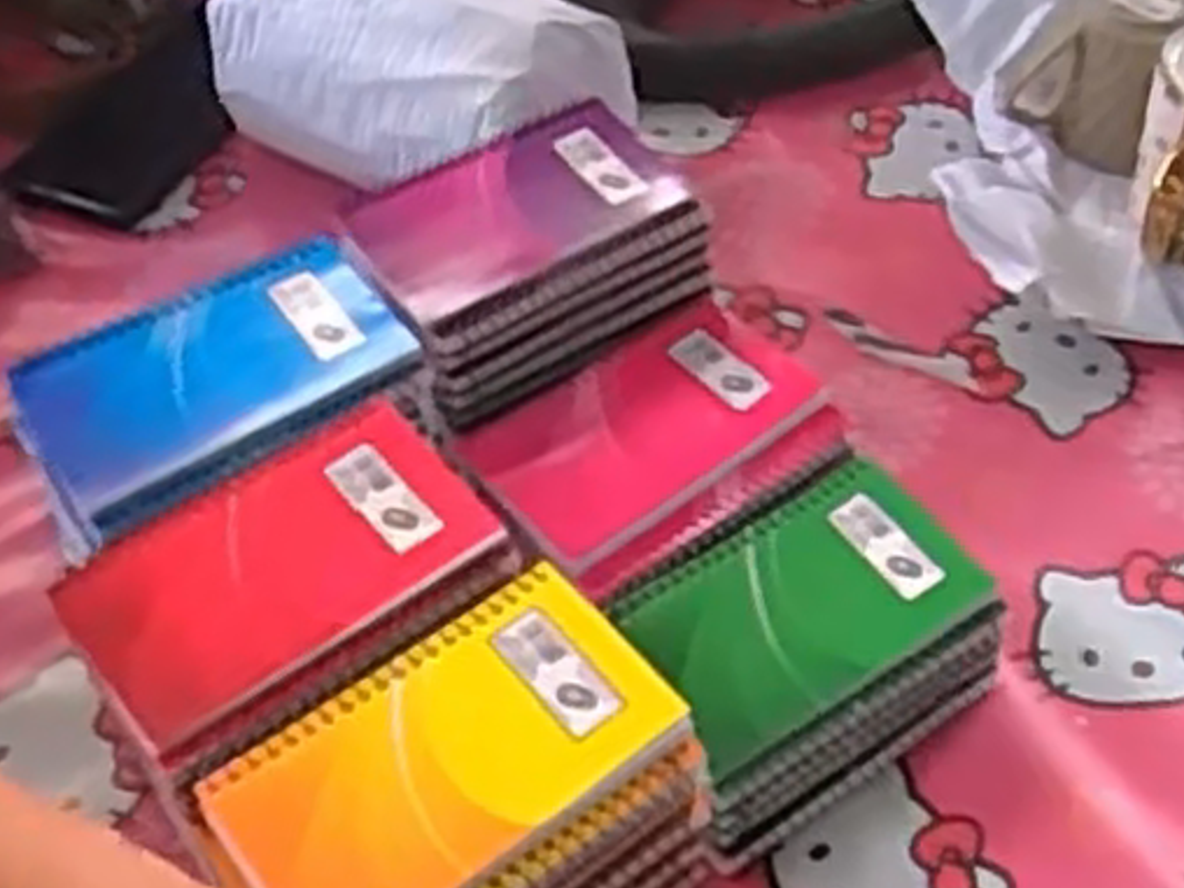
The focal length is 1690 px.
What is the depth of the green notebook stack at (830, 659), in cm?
64.4
